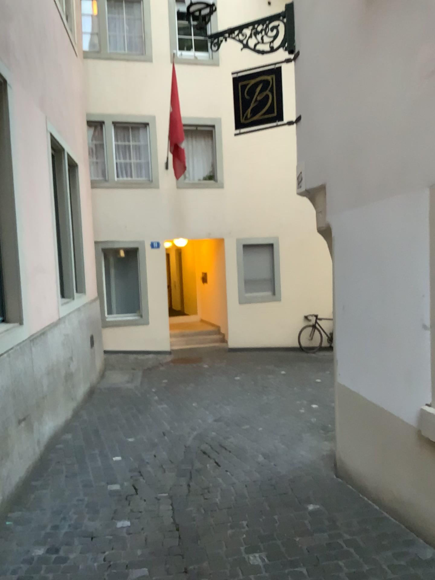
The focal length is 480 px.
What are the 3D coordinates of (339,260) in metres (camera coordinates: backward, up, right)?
(-3.58, 0.17, 0.91)

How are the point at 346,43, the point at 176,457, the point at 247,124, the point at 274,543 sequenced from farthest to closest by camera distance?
the point at 247,124, the point at 176,457, the point at 346,43, the point at 274,543

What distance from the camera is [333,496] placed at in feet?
10.8

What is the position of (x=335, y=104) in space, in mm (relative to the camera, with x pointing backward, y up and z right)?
(-3521, 1304, 863)

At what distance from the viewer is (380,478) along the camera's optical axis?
308 cm

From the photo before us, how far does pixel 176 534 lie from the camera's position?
116 inches

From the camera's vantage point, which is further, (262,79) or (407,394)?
(262,79)

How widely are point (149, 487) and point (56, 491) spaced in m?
0.69

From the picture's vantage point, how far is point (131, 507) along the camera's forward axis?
10.9ft

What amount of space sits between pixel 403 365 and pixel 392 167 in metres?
1.14

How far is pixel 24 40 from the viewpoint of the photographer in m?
4.45

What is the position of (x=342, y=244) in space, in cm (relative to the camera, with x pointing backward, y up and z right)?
(-355, 29, 92)

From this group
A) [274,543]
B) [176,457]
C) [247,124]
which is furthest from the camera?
[247,124]

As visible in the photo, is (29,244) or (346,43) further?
(29,244)

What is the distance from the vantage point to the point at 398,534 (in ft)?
8.99

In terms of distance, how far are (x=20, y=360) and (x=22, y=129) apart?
78.9 inches

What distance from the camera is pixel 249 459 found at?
164 inches

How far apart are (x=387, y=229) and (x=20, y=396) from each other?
3005 mm

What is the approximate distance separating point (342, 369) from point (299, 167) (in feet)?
6.04

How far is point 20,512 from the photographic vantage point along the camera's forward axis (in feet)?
10.8

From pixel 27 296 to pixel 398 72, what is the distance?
3.33 metres

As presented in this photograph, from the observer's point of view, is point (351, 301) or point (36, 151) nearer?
point (351, 301)

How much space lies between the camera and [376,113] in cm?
296
